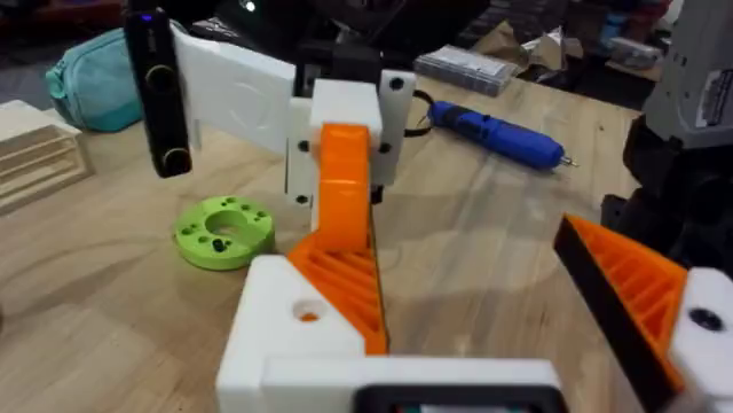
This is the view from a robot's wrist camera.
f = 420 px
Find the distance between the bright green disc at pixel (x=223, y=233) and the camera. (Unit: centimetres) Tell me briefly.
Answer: 40.4 cm, roughly.
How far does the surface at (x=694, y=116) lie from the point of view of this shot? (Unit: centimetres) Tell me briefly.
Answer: About 31.7 cm.
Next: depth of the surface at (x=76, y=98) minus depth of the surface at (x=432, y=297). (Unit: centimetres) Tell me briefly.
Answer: Roughly 10.9 cm farther from the camera.
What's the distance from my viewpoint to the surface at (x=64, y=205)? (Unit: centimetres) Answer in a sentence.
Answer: It's roughly 41.3 cm from the lens.
